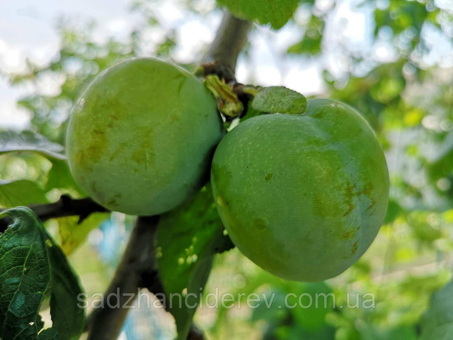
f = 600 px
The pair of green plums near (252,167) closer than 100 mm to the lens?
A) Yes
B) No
B
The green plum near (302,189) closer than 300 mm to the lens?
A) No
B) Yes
B
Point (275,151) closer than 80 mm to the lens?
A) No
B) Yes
A
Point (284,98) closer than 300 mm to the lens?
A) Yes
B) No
A
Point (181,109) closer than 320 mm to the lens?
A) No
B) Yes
B
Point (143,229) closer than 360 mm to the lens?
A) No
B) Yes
B
